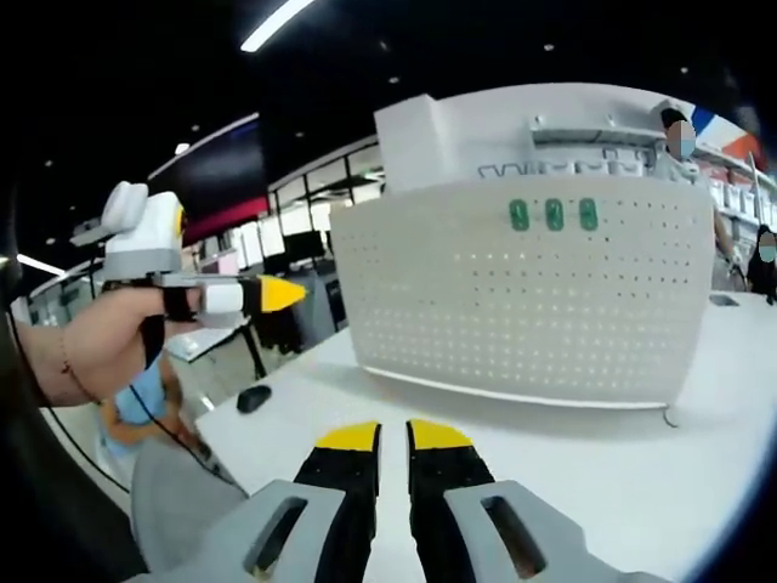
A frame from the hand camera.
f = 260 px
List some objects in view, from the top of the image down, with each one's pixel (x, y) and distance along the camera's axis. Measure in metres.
1. green plastic hook: [519, 209]; 0.313 m
2. green plastic hook: [554, 209]; 0.285 m
3. green plastic hook: [588, 211]; 0.257 m
4. black monitor: [302, 245]; 3.006 m
5. black monitor: [277, 264]; 2.853 m
6. black monitor: [210, 266]; 0.801 m
7. white pegboard: [579, 289]; 0.297 m
8. black computer mouse: [249, 400]; 0.481 m

